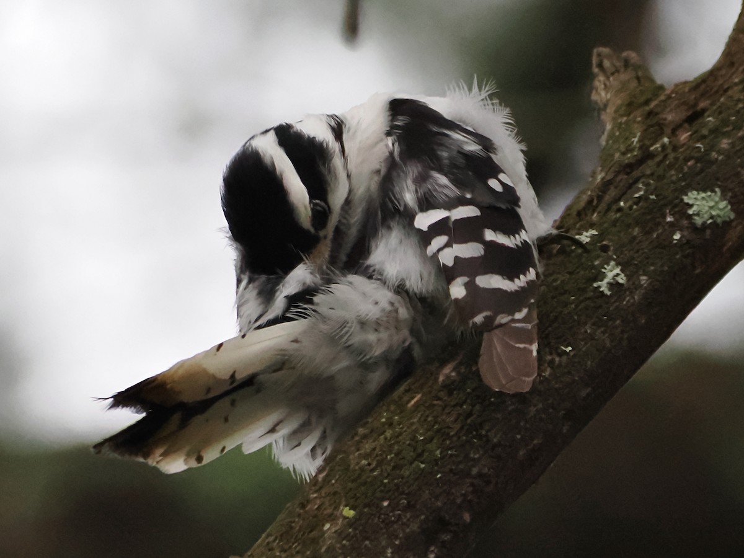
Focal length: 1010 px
Test: the pale green lichen near 708,208 width greater than 3 centimeters? Write 1 for yes and 0 for no. Answer: 0
What is the depth value of the pale green lichen near 708,208, in cm? Roughly is fine. Answer: It's about 23 centimeters away.
